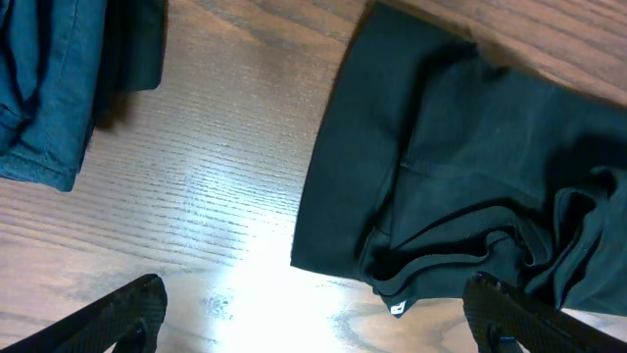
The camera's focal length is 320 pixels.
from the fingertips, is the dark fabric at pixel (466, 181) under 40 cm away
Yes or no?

Yes.

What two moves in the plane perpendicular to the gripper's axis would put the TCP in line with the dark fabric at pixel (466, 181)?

Right 12.4 cm, down 4.5 cm.

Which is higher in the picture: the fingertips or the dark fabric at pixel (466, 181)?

The dark fabric at pixel (466, 181).

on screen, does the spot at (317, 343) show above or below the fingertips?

Below.

